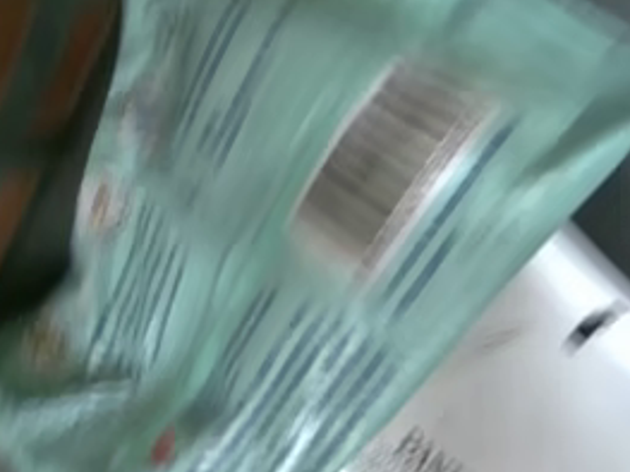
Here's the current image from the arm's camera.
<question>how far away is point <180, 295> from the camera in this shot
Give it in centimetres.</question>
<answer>Point <180, 295> sits about 12.8 centimetres away.</answer>
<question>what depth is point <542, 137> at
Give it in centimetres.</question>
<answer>It's about 10.3 centimetres away.</answer>
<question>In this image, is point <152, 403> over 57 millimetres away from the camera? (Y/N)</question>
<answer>Y</answer>
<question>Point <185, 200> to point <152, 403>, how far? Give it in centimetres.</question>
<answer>Estimated: 3.6 centimetres.</answer>
